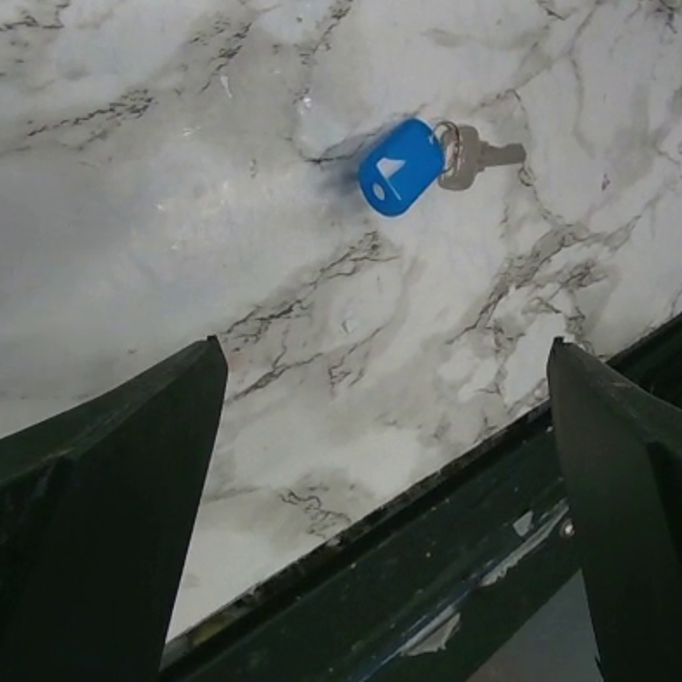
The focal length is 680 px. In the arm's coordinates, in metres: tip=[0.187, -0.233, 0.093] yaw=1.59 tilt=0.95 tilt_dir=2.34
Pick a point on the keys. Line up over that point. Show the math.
Keys: pixel (461, 157)
Spot straight below the gripper: (205, 284)
Offset right in the picture ≈ 0.109 m
Offset up in the picture ≈ 0.029 m
Picture right, in the arm's axes = (cos(yaw), sin(yaw)) = (cos(1.59), sin(1.59)) = (-0.019, 1.000)
Picture up, in the arm's axes = (-sin(yaw), cos(yaw)) = (-1.000, -0.019)
Move = offset right · picture right + offset up · picture up = 0.109 · (-0.019, 1.000) + 0.029 · (-1.000, -0.019) = (-0.031, 0.108) m
Goal = tip + move = (0.187, -0.233) + (-0.031, 0.108) = (0.156, -0.125) m
Distance to move = √((-0.031)² + 0.108²) = 0.112 m
Lined up already (within 0.02 m)? 0.112 ≥ 0.02, so no
